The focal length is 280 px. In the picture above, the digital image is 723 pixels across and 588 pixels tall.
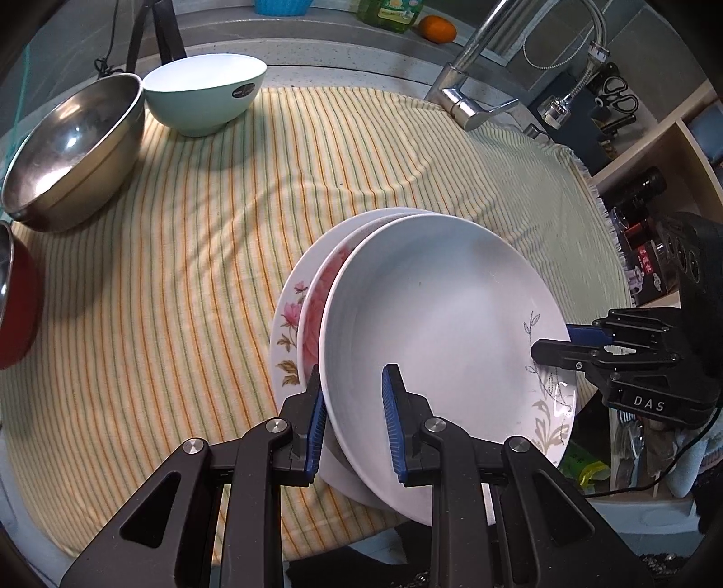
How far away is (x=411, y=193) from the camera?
0.226 metres

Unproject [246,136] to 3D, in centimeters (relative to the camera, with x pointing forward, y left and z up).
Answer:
(20.0, 9.7, 14.3)

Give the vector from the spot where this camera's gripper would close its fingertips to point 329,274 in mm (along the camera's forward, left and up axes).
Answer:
(9, 13, 47)

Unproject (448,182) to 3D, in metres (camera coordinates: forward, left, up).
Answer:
(0.253, -0.093, 0.118)

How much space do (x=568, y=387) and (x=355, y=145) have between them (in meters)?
0.268

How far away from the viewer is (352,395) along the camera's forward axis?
115 millimetres

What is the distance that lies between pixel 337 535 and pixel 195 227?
0.228 metres

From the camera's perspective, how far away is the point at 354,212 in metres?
0.205

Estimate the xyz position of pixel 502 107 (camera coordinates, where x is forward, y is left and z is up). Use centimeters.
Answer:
(27.2, -20.0, 26.1)

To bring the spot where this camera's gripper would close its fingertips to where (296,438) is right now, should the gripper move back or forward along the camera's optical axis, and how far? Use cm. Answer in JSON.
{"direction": "back", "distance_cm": 5.6}

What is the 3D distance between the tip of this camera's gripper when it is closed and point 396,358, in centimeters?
2.4

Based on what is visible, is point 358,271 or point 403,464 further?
point 358,271

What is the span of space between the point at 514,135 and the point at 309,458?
516 mm

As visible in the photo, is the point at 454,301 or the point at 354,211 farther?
the point at 354,211

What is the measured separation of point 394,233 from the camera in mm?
142

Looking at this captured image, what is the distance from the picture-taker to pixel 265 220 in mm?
181

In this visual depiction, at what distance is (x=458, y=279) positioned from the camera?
0.170 meters

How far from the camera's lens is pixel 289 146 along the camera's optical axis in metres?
0.210

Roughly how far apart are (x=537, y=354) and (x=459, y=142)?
0.875 ft

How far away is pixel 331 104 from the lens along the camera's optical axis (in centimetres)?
24.9

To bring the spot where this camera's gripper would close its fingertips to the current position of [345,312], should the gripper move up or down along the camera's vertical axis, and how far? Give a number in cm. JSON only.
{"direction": "up", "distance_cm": 2.9}

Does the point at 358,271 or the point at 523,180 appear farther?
the point at 523,180

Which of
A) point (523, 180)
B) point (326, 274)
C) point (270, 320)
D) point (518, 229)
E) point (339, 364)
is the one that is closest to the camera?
point (339, 364)

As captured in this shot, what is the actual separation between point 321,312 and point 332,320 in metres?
0.020

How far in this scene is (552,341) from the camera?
0.153 meters

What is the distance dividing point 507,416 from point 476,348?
51 millimetres

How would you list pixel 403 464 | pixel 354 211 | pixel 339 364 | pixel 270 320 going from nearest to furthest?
pixel 403 464
pixel 339 364
pixel 270 320
pixel 354 211
